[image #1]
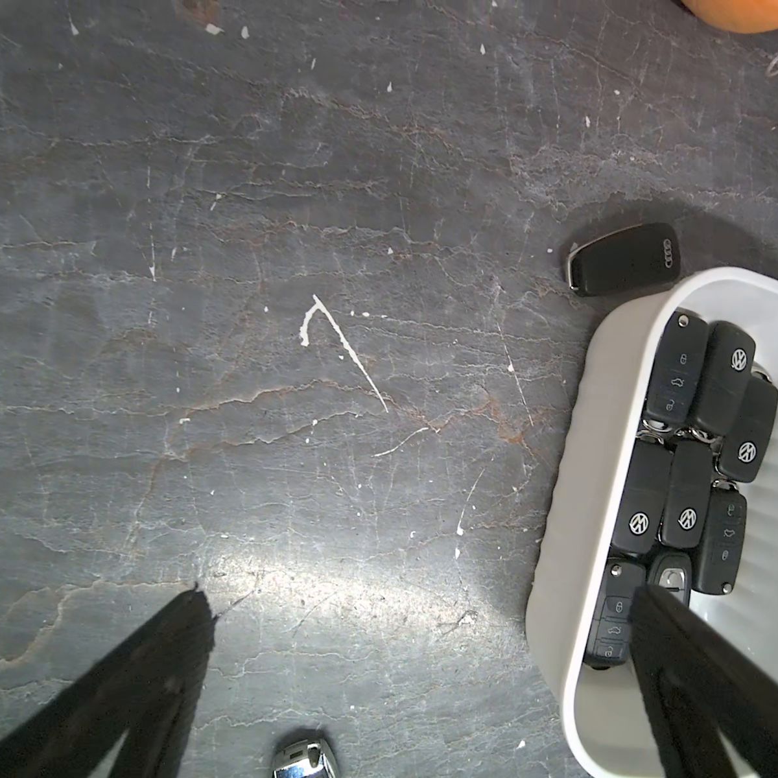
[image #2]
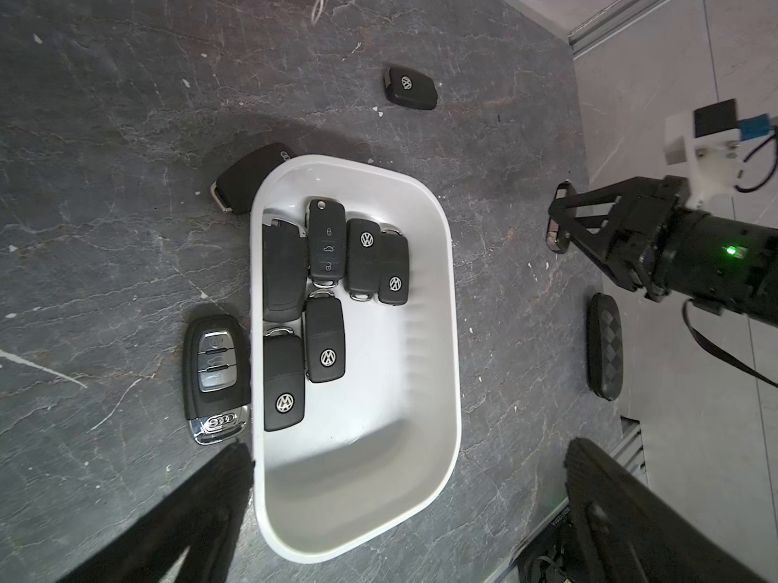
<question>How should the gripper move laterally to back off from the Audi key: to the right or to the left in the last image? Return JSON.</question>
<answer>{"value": "right"}</answer>
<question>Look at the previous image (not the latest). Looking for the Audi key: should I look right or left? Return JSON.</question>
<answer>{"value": "right"}</answer>
